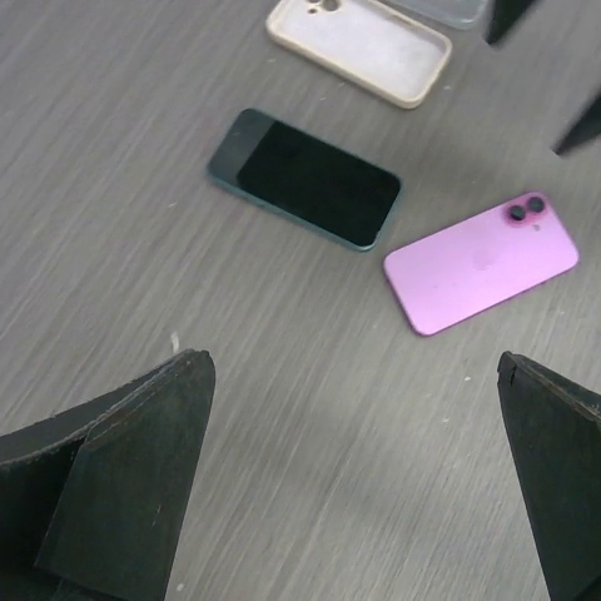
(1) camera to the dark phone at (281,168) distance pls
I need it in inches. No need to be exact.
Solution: around 15 in
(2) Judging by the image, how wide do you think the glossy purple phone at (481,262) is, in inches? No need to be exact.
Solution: around 3 in
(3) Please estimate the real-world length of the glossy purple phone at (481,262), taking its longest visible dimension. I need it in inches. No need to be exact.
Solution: around 6 in
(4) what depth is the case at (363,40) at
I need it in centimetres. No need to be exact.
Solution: around 43 cm
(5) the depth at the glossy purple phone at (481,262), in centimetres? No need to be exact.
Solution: around 38 cm
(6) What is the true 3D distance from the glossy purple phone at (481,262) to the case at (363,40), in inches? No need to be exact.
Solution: around 9 in
